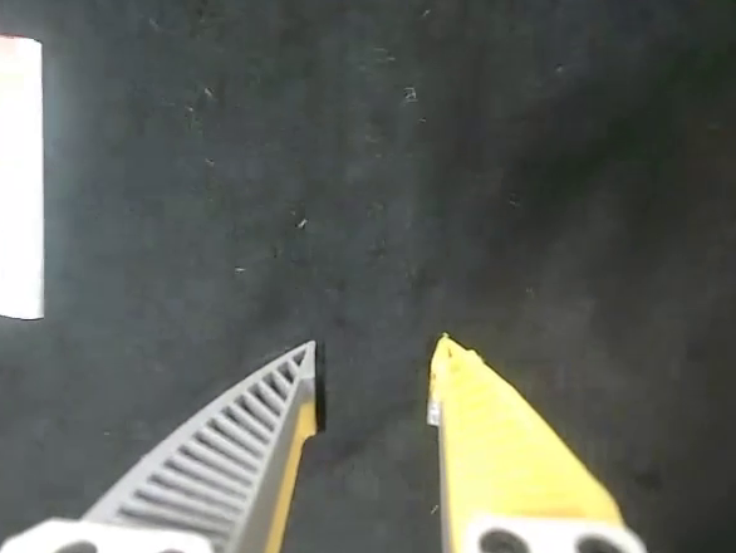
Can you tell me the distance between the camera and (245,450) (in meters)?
0.096

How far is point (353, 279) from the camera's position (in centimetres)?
19.6

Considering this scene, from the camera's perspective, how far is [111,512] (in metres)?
0.079

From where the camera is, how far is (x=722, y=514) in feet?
0.664

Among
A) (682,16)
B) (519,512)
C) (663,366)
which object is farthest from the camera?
(663,366)

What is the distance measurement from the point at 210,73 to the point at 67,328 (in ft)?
0.360

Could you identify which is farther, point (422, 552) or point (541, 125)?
point (422, 552)

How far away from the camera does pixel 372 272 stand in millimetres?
194

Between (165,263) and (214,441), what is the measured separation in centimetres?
12.1

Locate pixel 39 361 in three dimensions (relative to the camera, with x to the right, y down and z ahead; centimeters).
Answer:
(-12.7, 3.3, 21.8)

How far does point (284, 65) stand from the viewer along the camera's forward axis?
0.181 metres

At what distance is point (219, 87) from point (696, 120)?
0.148 metres

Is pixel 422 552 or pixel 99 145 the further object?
pixel 422 552

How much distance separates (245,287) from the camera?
0.659ft

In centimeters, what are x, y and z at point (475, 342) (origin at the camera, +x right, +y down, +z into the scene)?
(3.7, 2.3, 19.7)

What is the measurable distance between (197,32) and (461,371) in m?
0.138

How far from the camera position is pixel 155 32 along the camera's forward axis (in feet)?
0.602

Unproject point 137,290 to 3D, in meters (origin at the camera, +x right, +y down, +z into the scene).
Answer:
(-0.084, 0.005, 0.206)

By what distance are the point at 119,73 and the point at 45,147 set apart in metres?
0.038

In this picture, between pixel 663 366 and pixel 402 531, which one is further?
pixel 402 531

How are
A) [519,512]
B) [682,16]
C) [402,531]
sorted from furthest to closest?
[402,531] → [682,16] → [519,512]

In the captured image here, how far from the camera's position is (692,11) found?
166 mm

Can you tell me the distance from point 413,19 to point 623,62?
6.3cm
